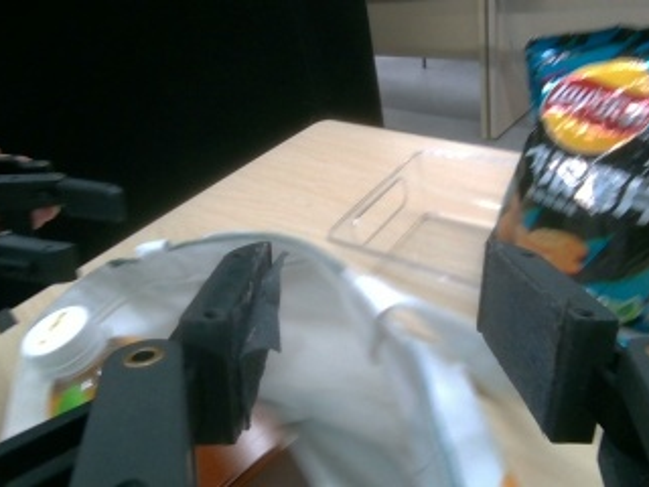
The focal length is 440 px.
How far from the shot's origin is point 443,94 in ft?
7.545

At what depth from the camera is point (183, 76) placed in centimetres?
131.9

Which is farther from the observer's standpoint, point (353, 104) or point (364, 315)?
point (353, 104)

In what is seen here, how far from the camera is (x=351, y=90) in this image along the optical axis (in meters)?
1.572

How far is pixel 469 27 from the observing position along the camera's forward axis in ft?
5.233

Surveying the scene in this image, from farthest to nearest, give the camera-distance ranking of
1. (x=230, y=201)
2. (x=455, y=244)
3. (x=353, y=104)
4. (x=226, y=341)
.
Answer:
1. (x=353, y=104)
2. (x=230, y=201)
3. (x=455, y=244)
4. (x=226, y=341)

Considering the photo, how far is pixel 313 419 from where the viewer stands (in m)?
0.316

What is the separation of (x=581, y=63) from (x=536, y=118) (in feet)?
0.130

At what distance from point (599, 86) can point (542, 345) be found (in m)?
0.247

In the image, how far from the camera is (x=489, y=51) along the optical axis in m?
1.589

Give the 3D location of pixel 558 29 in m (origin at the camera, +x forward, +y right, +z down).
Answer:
(1.402, 0.762, -0.696)

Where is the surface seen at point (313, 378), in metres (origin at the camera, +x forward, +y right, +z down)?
(0.341, -0.008, 0.104)

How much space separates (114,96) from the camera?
1213mm

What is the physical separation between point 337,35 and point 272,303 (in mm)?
1536

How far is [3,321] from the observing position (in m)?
0.517

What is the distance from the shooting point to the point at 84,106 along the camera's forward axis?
1.173 m

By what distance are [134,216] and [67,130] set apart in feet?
0.988

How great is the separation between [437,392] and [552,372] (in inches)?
3.94

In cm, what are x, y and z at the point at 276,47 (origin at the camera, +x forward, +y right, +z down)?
(148.7, -15.9, -65.9)

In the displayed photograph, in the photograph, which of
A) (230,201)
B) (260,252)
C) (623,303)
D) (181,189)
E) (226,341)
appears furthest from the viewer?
(181,189)

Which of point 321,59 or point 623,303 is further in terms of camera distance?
point 321,59

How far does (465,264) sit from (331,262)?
9.22 inches
